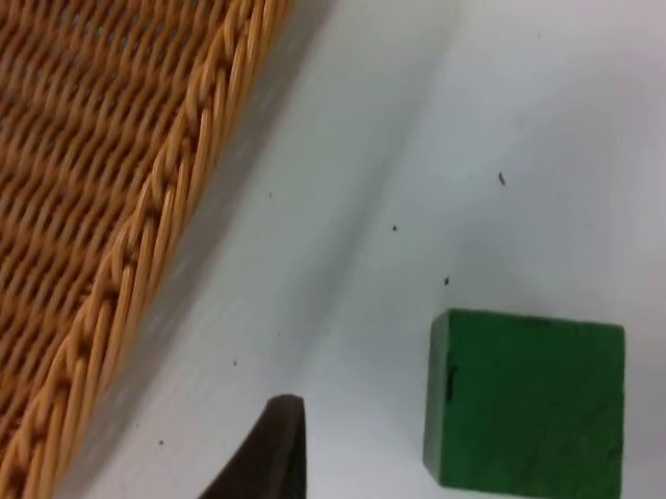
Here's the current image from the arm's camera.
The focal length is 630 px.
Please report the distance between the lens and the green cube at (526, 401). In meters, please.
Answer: roughly 0.175 meters
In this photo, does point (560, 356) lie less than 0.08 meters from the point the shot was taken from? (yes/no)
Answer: no
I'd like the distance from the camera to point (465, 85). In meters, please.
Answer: roughly 0.246 meters
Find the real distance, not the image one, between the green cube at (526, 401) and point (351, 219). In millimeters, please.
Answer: roughly 96 millimeters
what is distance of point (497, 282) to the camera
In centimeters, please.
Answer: roughly 23.2 centimeters
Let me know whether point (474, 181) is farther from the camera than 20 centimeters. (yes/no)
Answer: yes
